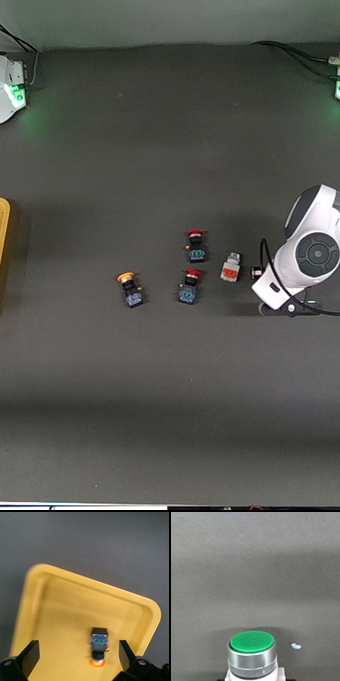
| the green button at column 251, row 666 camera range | 12cm |
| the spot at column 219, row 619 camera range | 15cm |
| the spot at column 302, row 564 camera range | 14cm |
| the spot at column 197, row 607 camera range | 15cm |
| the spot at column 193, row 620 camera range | 16cm |
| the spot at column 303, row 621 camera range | 15cm |
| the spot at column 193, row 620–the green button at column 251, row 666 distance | 5cm |
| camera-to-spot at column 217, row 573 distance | 15cm |
